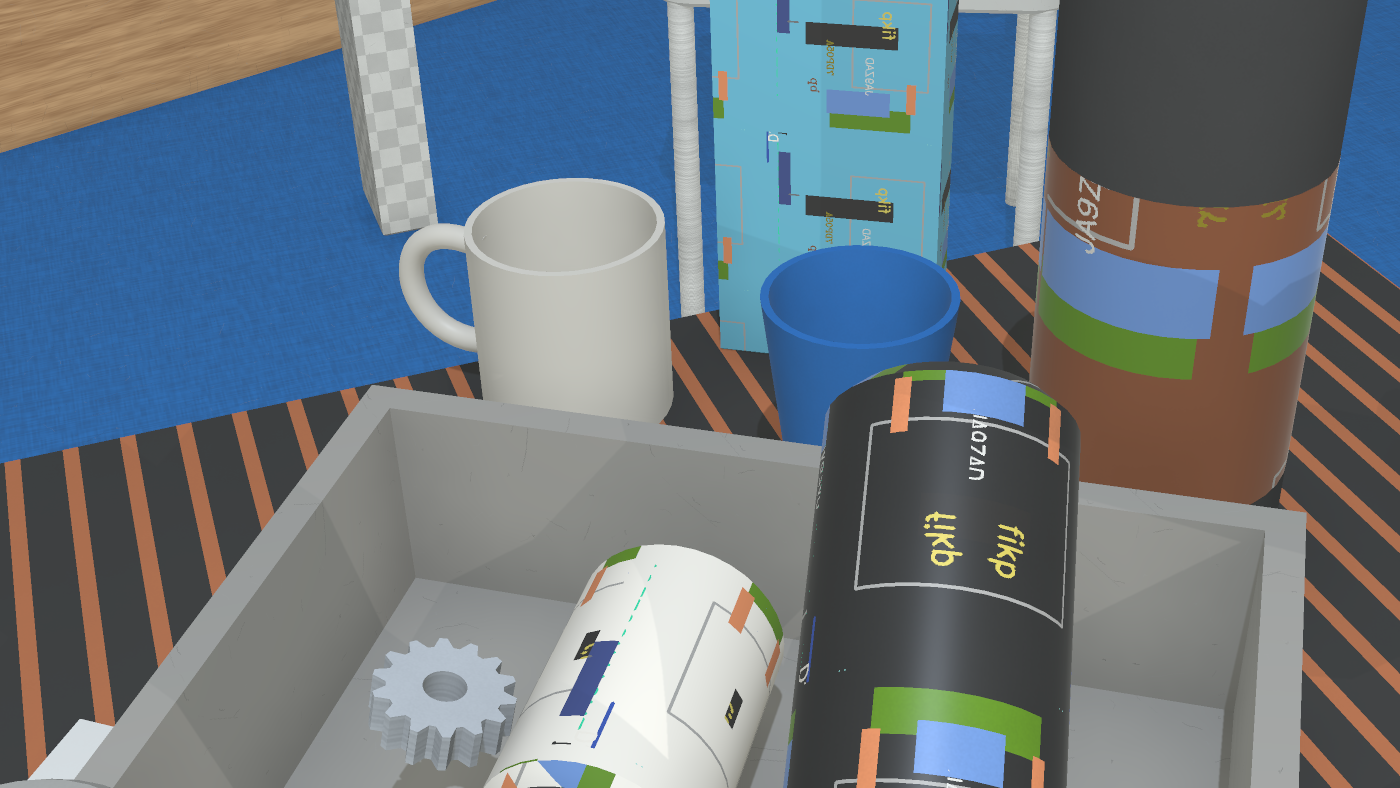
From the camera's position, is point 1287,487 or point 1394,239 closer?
point 1287,487

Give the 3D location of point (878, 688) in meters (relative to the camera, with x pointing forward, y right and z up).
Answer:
(0.437, 0.042, -0.069)

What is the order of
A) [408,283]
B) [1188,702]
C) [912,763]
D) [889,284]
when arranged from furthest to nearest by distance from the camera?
[408,283], [889,284], [1188,702], [912,763]

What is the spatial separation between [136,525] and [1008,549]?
37.0 cm

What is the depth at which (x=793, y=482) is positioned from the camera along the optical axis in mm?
586

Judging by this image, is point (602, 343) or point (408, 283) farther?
point (408, 283)

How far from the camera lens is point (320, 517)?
0.574m

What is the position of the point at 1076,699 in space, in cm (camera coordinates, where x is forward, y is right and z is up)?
(59.4, 11.9, -9.7)

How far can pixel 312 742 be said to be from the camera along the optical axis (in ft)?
1.934

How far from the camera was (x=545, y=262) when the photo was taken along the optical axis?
2.475ft

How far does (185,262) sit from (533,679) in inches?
76.40

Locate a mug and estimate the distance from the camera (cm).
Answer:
(559,316), 68.6 cm

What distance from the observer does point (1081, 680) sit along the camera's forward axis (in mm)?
598

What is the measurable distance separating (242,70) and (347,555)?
2.438 meters

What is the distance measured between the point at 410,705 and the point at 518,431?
12.3cm

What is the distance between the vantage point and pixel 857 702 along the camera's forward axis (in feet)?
1.438

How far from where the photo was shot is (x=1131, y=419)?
0.593m

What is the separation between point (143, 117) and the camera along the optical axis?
279.8cm
